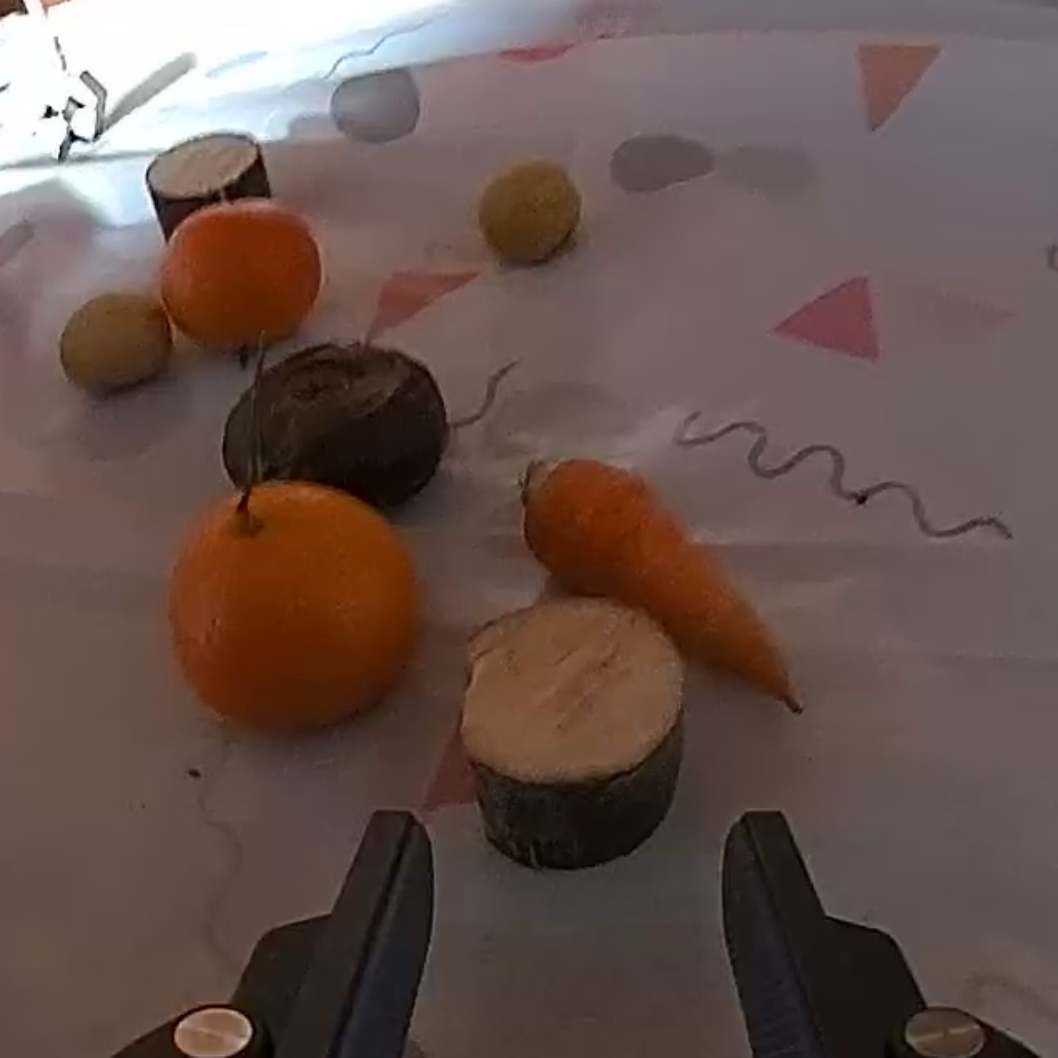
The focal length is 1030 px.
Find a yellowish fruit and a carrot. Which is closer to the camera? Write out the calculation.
Yellowish fruit: at (528, 212), depth ≈ 24.4 cm
Carrot: at (601, 526), depth ≈ 16.7 cm
Comparison: 16.7 < 24.4
Closer to the camera: carrot
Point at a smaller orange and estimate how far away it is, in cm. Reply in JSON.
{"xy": [242, 271], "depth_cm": 22.1}
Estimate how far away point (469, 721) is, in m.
0.14
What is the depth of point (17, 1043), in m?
0.12
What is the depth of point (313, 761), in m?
0.16
